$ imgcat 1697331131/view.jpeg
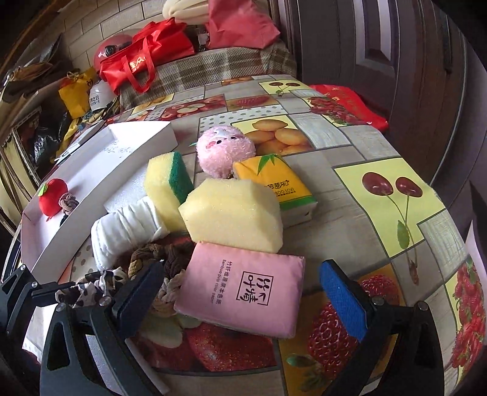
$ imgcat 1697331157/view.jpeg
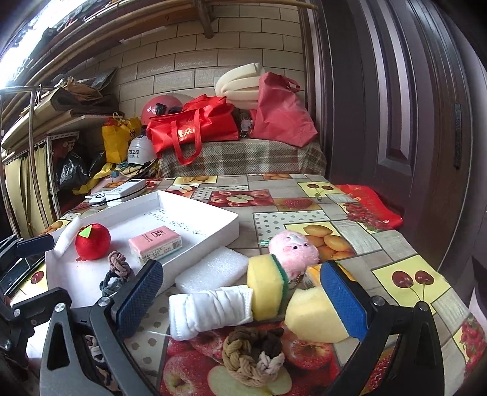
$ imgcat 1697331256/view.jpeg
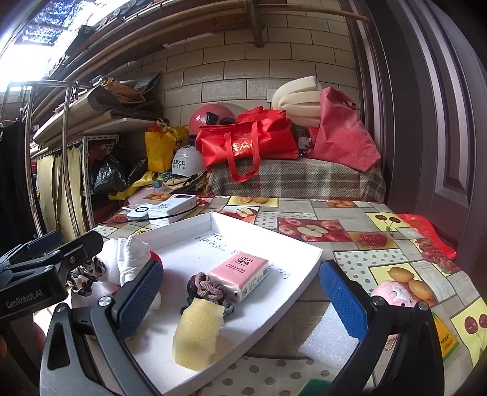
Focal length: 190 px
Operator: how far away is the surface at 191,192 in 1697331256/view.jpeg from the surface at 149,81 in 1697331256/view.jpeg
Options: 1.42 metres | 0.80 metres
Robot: 0.80 metres
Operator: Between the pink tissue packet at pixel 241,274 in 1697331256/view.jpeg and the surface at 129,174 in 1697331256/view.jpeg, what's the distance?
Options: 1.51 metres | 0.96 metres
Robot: 0.96 metres
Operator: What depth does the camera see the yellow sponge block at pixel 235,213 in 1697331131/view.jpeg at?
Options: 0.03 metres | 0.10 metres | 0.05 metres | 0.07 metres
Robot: 0.10 metres
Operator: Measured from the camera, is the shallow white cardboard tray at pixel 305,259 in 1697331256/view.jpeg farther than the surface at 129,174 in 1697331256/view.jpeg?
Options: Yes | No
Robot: No
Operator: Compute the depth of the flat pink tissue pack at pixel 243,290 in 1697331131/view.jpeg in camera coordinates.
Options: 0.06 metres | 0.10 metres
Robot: 0.10 metres
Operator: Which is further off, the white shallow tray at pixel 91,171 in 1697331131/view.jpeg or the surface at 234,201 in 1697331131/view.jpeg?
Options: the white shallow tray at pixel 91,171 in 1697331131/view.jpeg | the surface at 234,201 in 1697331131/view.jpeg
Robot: the white shallow tray at pixel 91,171 in 1697331131/view.jpeg
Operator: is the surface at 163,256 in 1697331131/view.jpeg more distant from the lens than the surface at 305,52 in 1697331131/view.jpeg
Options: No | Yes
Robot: No
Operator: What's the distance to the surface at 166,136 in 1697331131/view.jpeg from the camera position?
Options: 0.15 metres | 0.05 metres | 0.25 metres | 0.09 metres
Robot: 0.25 metres
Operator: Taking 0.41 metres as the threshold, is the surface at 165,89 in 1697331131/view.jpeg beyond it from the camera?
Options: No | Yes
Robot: Yes
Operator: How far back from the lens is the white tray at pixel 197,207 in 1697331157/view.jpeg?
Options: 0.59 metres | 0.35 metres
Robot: 0.35 metres
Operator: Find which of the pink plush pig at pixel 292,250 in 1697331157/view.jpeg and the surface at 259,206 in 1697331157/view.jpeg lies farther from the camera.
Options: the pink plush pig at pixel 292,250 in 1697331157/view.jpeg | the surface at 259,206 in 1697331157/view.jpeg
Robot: the surface at 259,206 in 1697331157/view.jpeg
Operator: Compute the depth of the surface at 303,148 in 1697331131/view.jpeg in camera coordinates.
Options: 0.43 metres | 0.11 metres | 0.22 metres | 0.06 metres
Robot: 0.22 metres
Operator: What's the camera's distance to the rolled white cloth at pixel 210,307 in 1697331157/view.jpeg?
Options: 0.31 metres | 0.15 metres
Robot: 0.15 metres
